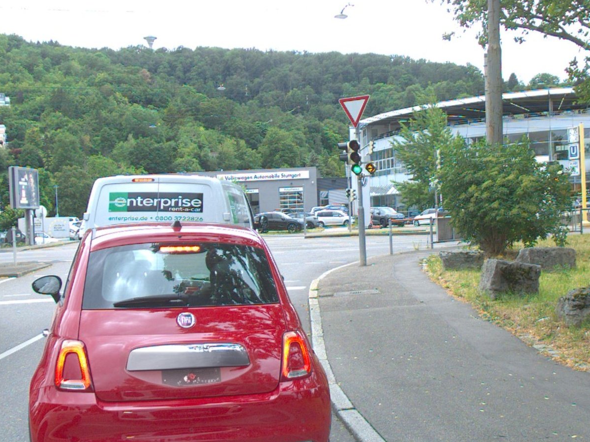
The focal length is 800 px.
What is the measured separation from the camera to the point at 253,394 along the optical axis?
4008 millimetres

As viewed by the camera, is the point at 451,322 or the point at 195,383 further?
the point at 451,322

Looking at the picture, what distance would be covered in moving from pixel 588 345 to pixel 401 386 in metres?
2.37

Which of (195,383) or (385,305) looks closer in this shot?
(195,383)

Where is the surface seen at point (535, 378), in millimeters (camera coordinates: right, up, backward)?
(2097, -1311, -6923)

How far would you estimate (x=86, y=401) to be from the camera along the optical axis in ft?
12.7

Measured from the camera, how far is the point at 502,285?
11070mm

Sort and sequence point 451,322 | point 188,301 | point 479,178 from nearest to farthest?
point 188,301
point 451,322
point 479,178

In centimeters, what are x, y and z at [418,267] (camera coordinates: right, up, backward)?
(270, -96, -1740)

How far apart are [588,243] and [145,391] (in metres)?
19.2

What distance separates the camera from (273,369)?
409 cm

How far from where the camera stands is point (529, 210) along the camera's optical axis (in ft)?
57.2

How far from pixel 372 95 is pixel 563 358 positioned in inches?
489

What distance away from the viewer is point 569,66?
24.6m

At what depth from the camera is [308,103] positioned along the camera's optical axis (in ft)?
134

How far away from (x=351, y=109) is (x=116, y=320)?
16177 millimetres

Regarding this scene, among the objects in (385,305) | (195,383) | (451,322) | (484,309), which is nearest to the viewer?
(195,383)

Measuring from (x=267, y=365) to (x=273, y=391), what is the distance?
0.13m

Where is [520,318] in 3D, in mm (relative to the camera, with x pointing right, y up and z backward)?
(2770, -1143, -9732)

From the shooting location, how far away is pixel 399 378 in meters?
7.13

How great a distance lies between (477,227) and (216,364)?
14909mm

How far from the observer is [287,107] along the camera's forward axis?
37.1 meters

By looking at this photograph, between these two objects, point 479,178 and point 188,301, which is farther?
point 479,178
